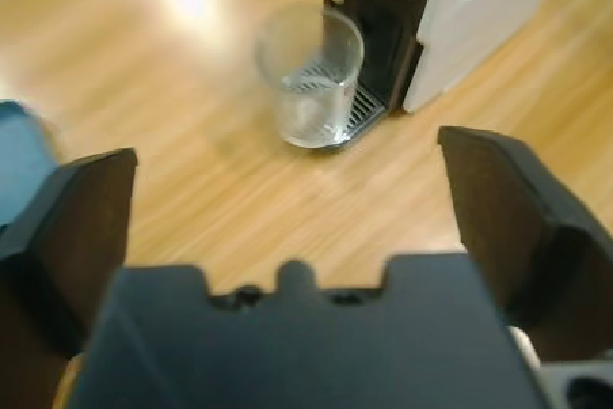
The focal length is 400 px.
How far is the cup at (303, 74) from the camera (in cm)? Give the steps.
True span ≈ 10.6 cm
Endpoints: (288, 142), (320, 6)
Apparent span = √((320 - 288)² + (142 - 6)²) = 140 px
Distance from the camera = focal length × true span / apparent span = 400 × 10.6 / 140 = 30.3 cm
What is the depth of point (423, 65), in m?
0.30
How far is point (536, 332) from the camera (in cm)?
8.5
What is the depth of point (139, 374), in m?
0.05
